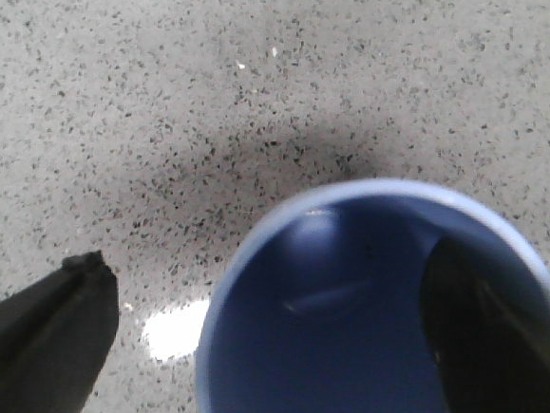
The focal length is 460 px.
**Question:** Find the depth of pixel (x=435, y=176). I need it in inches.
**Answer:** From where the picture was taken, pixel (x=435, y=176) is about 7.9 in away.

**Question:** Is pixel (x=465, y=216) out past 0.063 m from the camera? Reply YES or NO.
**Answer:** YES

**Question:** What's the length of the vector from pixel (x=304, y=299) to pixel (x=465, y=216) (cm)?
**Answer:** As the crow flies, pixel (x=304, y=299) to pixel (x=465, y=216) is 10.4 cm.

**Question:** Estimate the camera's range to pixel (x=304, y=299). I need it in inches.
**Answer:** Relative to the camera, pixel (x=304, y=299) sits at a depth of 7.5 in.

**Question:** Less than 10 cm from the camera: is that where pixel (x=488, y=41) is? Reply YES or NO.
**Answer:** NO

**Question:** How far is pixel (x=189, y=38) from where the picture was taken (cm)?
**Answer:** From the lens, pixel (x=189, y=38) is about 20.2 cm away.

